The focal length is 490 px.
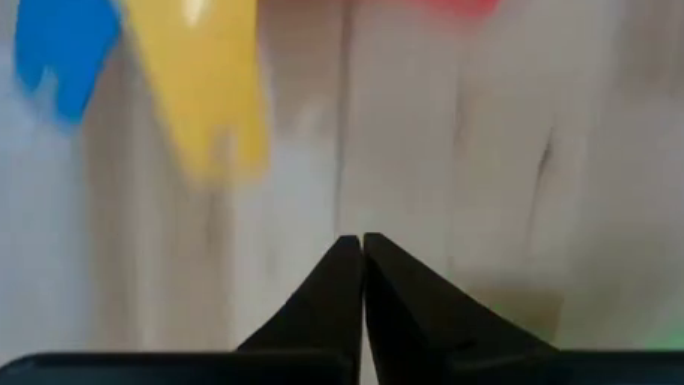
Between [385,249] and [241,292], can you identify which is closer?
[385,249]

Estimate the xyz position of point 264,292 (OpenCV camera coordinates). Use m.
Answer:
(-0.034, 0.043, 0.210)

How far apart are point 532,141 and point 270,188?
10.1 cm

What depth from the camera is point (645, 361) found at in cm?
3.7

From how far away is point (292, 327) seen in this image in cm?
6.5

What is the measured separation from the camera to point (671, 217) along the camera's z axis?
0.581 feet

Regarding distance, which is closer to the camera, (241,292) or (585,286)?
(585,286)

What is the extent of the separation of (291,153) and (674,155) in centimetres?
13.6

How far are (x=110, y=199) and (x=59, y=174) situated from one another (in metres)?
0.027

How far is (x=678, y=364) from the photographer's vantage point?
37 mm

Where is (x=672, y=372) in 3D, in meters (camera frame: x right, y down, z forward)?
(0.024, 0.013, 0.037)

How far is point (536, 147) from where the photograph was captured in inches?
7.00

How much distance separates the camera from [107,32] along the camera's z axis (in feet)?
0.456

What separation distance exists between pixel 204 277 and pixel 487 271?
0.119 m

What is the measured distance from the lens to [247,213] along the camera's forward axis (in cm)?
20.2

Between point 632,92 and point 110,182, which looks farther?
point 110,182

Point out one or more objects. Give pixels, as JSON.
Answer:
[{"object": "yellow cup", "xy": [198, 60]}]

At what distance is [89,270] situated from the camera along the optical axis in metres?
0.222
